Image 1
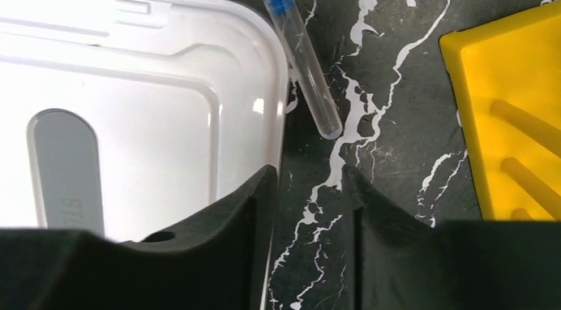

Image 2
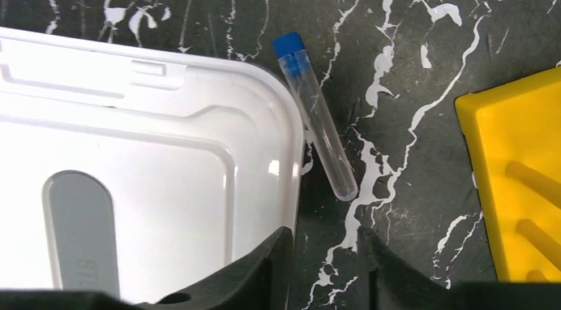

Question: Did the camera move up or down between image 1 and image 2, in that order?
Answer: Up

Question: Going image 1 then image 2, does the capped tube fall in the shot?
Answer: Yes

